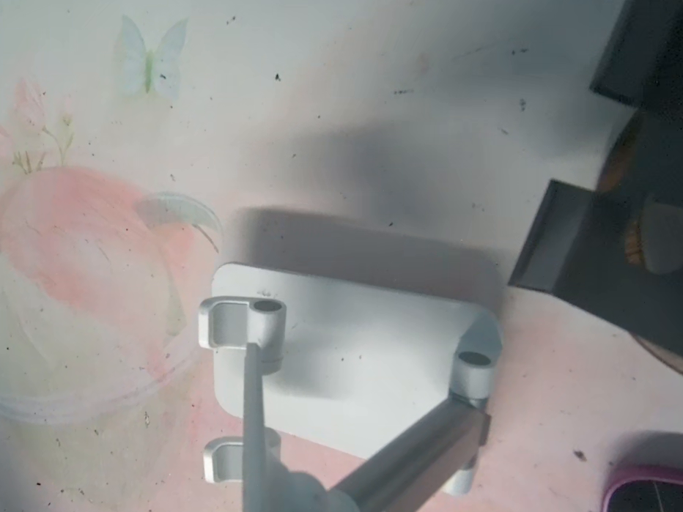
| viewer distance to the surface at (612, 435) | 0.171 m |
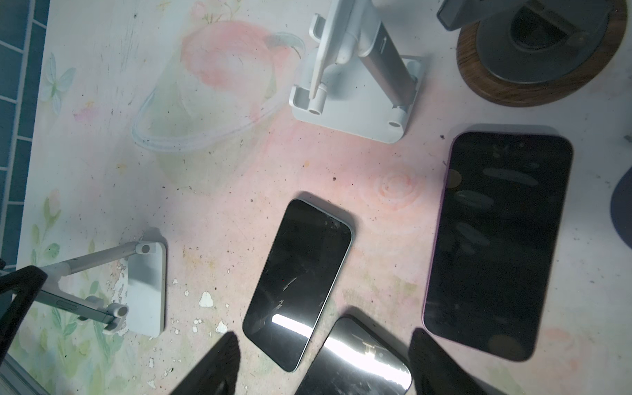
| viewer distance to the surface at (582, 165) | 0.155 m |
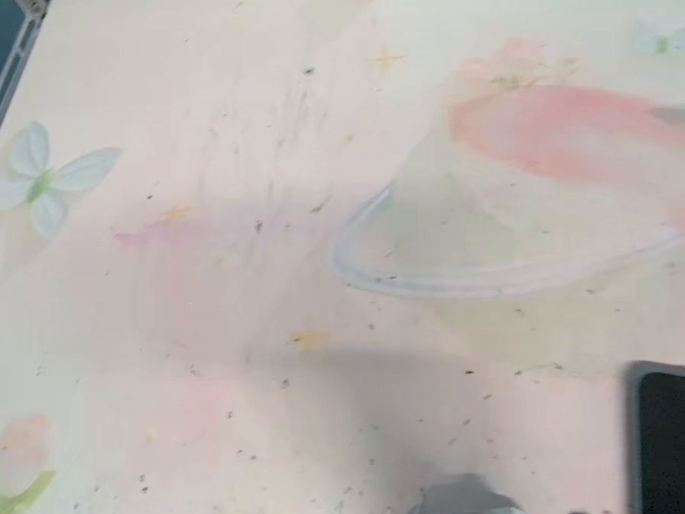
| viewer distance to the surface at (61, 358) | 0.339 m |
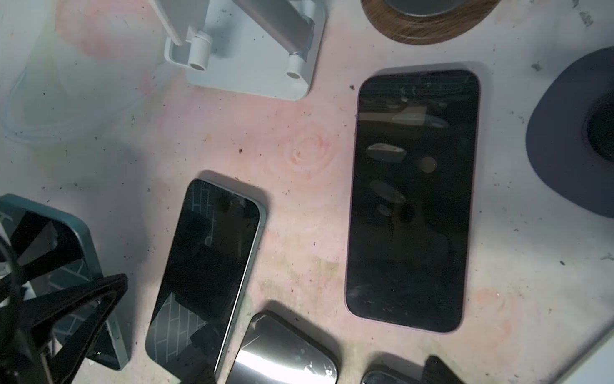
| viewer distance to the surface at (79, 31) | 0.302 m |
